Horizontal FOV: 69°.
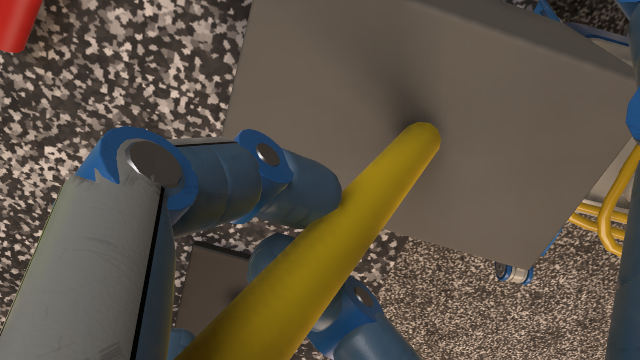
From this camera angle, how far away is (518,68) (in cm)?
17.6

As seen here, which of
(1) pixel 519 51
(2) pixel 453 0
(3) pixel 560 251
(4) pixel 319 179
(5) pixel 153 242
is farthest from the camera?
(3) pixel 560 251

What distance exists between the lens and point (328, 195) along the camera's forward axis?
0.384 feet

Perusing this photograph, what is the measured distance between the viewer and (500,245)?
222mm

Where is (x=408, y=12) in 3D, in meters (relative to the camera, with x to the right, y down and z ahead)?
(0.032, -0.060, 0.168)

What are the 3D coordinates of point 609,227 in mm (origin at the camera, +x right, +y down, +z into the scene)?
(439, 72, 711)

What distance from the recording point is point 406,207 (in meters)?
0.21

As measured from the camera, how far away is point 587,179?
0.20 meters

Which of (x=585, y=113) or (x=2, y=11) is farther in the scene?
(x=2, y=11)

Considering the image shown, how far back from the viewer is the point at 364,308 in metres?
0.12

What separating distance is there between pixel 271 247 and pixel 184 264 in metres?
0.28

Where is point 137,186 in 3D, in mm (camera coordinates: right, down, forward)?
(-27, 1, 70)

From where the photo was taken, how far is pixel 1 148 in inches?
12.75

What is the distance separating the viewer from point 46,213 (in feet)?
1.16

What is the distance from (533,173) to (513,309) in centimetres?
134.0

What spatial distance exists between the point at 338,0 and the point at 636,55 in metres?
0.11

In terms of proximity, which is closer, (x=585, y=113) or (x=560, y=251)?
(x=585, y=113)

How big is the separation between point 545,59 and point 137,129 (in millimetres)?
153

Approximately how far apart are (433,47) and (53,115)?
0.839ft

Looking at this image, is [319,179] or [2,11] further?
[2,11]

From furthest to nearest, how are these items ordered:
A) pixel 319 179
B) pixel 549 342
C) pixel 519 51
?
pixel 549 342 → pixel 519 51 → pixel 319 179

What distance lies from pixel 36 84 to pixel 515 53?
0.28 meters

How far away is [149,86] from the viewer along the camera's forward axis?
29.4cm
